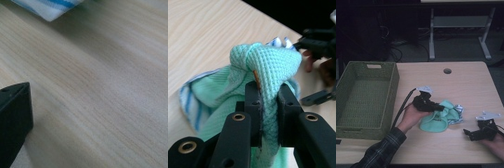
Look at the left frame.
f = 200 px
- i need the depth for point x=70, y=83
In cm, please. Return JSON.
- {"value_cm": 11.0}
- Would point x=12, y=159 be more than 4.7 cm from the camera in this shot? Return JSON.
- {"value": true}
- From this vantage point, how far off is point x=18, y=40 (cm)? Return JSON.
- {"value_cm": 12.5}
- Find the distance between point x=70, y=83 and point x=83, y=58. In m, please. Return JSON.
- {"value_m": 0.017}
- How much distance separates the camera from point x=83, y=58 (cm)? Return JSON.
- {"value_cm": 11.5}
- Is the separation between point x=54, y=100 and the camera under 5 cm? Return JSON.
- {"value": false}
